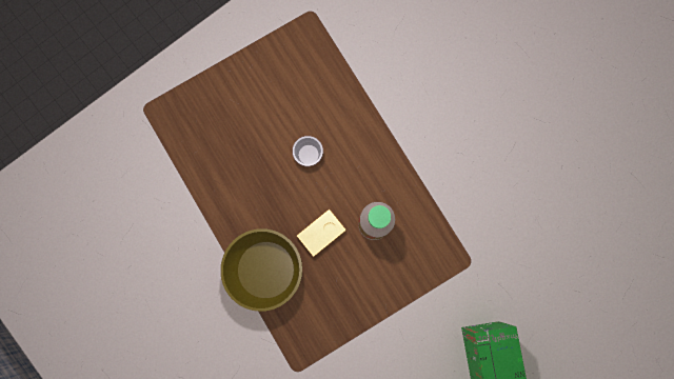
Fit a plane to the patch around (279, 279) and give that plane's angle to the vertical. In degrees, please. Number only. 90
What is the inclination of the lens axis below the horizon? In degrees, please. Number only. 82
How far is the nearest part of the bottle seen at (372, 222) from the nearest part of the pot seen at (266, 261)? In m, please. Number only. 0.096
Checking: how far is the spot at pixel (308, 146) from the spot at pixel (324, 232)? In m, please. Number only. 0.135
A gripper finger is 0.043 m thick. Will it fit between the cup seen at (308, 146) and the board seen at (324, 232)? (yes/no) yes
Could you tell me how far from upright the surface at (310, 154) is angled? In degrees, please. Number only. 90
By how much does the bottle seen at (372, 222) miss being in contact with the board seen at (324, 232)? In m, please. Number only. 0.020
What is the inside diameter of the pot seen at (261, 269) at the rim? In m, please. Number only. 0.108
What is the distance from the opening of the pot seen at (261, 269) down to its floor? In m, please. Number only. 0.055
